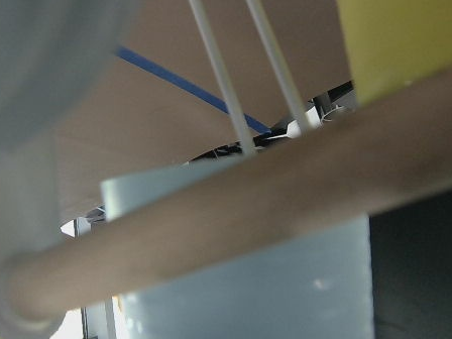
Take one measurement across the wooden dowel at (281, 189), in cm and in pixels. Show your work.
Actual span ≈ 1.2 cm
Endpoints: (265, 152), (302, 234)
Span in pixels = √((302 - 265)² + (234 - 152)²) = 90 px
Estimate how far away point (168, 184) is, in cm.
9.1
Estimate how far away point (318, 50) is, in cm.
35.2
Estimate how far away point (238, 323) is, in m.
0.09
